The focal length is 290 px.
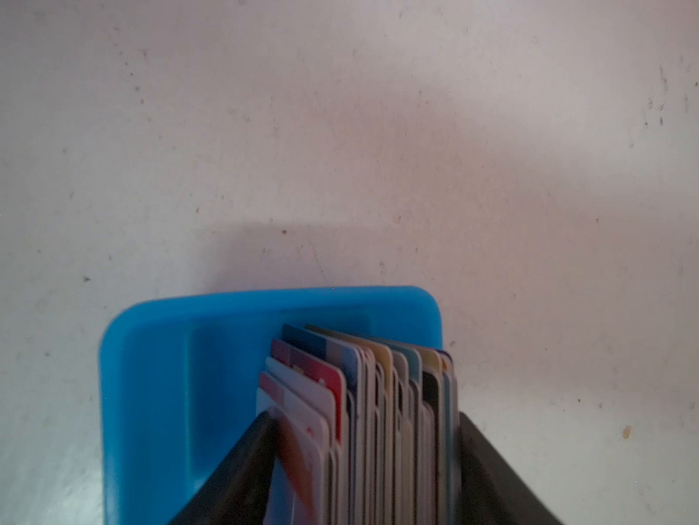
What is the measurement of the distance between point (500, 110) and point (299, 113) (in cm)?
11.2

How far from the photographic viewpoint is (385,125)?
0.142 m

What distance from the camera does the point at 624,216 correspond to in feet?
0.602

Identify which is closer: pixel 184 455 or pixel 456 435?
pixel 456 435

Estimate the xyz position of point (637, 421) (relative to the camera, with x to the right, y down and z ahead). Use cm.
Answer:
(17.6, 9.1, 17.5)

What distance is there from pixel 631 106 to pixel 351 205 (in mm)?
210

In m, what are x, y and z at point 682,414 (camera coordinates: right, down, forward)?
(0.218, 0.093, 0.186)

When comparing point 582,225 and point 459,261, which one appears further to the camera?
point 582,225

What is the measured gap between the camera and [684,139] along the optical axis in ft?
0.673

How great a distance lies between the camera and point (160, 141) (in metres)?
0.115

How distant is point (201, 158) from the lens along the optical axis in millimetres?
119

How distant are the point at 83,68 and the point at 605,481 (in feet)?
1.025

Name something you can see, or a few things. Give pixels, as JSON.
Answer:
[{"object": "small blue tray", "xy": [145, 387]}]

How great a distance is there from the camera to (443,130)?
0.493 ft

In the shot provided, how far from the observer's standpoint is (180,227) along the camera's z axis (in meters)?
0.115

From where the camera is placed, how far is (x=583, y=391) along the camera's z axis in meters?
0.165

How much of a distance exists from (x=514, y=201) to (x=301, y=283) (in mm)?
123

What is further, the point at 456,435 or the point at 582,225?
the point at 582,225
